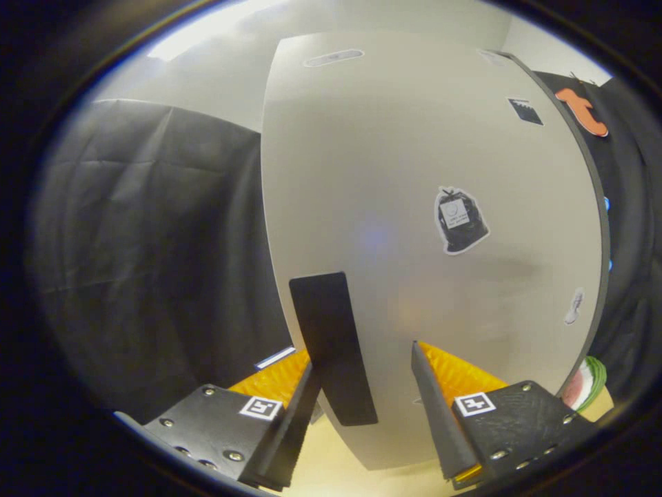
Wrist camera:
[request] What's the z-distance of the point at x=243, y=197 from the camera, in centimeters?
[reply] 76.0 cm
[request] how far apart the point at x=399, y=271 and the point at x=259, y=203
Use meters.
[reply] 0.765 m
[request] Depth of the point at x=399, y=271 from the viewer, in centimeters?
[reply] 14.3 cm
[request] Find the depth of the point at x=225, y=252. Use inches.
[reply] 27.5 in
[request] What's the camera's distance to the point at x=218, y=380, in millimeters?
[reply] 584 mm
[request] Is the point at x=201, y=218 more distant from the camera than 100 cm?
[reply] no
